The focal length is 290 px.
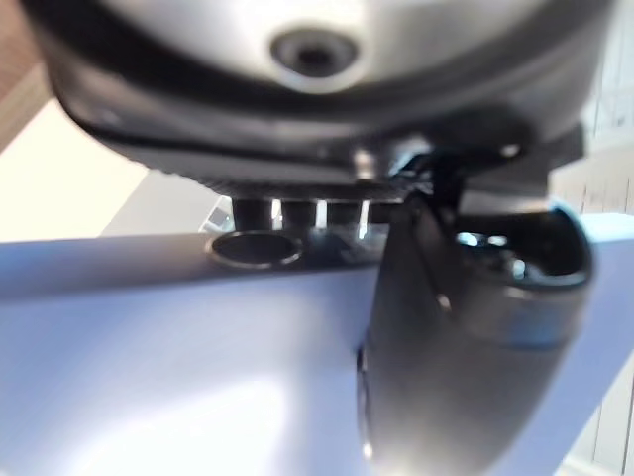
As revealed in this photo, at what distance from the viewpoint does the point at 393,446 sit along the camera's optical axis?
0.07 metres

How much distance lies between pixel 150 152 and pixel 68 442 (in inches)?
3.17

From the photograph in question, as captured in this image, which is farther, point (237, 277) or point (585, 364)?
point (585, 364)

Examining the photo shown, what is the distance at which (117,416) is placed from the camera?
3.07 inches

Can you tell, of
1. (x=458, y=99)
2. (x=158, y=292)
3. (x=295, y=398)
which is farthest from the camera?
(x=295, y=398)

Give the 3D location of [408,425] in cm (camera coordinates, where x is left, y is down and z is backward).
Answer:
(-1.7, 3.7, -6.5)

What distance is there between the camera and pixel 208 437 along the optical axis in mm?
90

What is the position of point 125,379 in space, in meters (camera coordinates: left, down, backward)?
(0.051, 0.031, -0.075)

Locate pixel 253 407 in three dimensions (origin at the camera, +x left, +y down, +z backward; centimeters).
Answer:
(2.3, 4.5, -9.0)

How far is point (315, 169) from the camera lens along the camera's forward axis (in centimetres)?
5.4

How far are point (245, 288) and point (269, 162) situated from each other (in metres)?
0.03

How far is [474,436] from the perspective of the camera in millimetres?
60

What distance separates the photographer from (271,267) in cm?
7.6

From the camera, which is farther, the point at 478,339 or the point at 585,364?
the point at 585,364

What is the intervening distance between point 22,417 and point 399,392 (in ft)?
0.30

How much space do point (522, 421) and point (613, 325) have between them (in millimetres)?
101

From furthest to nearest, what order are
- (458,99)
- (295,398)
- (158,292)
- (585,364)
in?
(585,364) → (295,398) → (158,292) → (458,99)

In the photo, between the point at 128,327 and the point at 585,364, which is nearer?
the point at 128,327

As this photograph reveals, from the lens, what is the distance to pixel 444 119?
0.05 m

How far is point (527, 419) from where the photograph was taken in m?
0.06

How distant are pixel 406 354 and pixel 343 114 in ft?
0.16

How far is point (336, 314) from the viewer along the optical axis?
8.4 centimetres

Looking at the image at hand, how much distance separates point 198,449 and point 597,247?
0.464 ft
